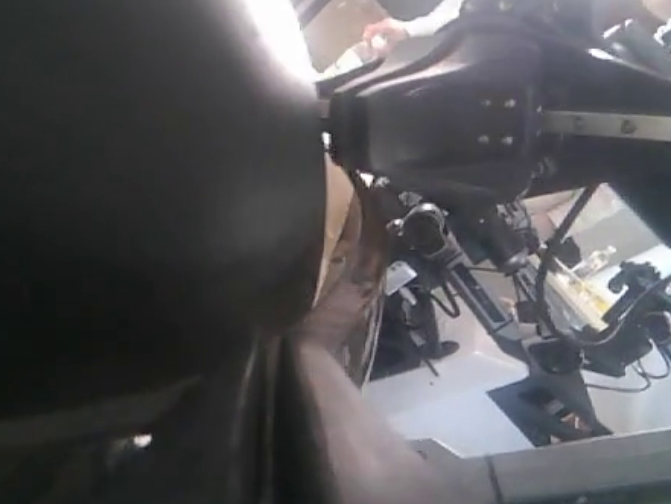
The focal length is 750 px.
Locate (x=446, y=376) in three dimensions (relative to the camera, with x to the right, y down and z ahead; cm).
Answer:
(21.4, 24.2, 149.7)

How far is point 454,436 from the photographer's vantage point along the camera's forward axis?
4.809 ft

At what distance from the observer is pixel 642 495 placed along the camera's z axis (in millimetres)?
539

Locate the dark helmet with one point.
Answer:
[19,148]

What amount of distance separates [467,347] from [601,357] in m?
0.572

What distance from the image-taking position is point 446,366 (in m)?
1.503

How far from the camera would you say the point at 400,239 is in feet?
3.952

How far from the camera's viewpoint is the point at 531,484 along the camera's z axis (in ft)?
1.777

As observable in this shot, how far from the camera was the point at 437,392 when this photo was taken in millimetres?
1493

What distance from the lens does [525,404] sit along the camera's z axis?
4.784 ft

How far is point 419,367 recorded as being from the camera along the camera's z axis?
152.3cm

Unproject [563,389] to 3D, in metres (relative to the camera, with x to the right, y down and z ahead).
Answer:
(0.426, 0.256, 1.472)

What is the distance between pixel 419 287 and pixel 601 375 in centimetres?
86.1
